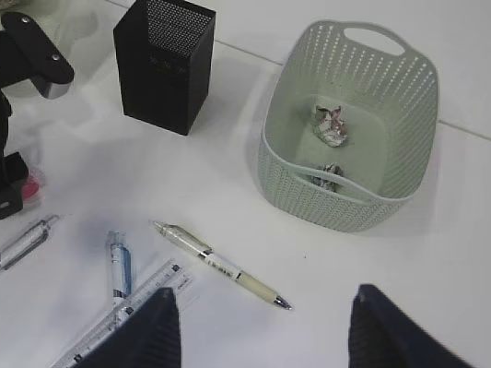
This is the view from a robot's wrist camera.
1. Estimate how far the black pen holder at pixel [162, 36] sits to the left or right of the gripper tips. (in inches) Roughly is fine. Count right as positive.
-4
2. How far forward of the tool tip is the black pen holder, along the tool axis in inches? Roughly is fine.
16
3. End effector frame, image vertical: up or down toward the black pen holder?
up
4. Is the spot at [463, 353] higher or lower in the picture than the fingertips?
lower
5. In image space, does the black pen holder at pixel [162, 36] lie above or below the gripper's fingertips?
above
